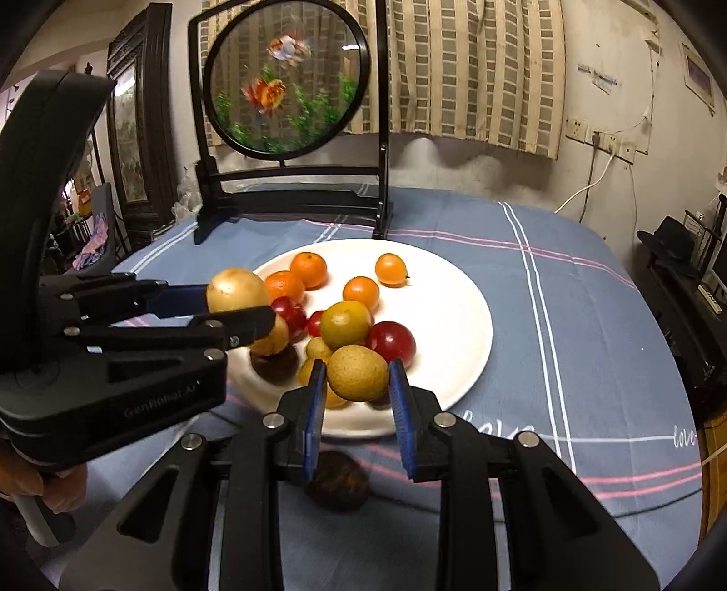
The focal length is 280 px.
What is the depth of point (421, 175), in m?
0.982
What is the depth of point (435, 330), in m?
0.263
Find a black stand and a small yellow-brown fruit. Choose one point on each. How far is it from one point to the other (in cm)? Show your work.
Black stand: pixel (286, 82), depth ≈ 32.5 cm
Small yellow-brown fruit: pixel (357, 373), depth ≈ 11.0 cm
Offset in the image plane ≈ 37.6 cm
Depth offset = 32.5 − 11.0 = 21.5 cm
Straight-line distance = √(offset in the image plane² + depth offset²) = √(37.6² + 21.5²) = 43.3 cm
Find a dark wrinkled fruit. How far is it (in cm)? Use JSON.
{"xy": [339, 484], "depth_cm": 13.7}
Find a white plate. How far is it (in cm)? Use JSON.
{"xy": [459, 318], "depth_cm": 26.3}
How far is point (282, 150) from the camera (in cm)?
40.3
